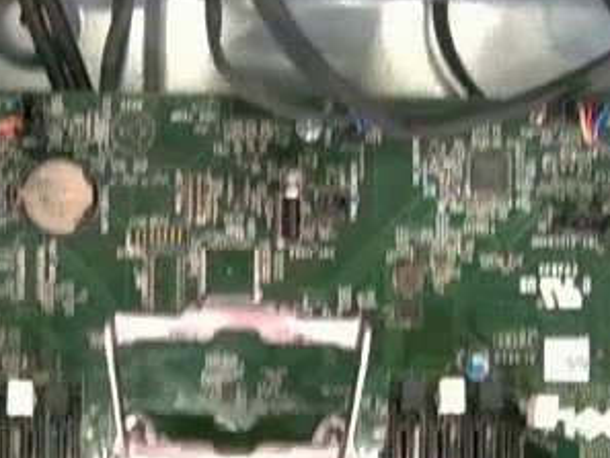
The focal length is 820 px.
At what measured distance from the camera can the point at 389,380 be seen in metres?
0.236

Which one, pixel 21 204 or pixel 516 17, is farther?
pixel 516 17

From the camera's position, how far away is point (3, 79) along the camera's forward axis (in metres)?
0.242

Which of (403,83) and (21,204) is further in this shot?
(403,83)

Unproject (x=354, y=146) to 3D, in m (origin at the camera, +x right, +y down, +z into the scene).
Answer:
(0.014, -0.024, 0.235)

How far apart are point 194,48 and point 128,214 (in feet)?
0.182

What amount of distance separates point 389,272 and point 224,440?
2.59 inches

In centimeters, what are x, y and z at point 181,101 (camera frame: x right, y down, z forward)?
(-3.5, -3.7, 23.1)

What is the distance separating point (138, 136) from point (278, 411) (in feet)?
0.288

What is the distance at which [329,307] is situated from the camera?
0.235 m

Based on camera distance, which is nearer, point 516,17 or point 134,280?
point 134,280

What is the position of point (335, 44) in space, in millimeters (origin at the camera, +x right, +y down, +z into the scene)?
(9, -56, 248)

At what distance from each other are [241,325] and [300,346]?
28 mm

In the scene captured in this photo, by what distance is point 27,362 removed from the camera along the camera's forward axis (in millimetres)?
227

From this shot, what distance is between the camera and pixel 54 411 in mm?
218

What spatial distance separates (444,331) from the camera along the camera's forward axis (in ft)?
0.781

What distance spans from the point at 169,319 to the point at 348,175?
65 mm

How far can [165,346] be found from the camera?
229 mm

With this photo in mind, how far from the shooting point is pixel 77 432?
0.745 feet

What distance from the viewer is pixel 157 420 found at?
23.1 centimetres

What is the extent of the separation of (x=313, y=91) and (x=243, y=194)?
3.6cm
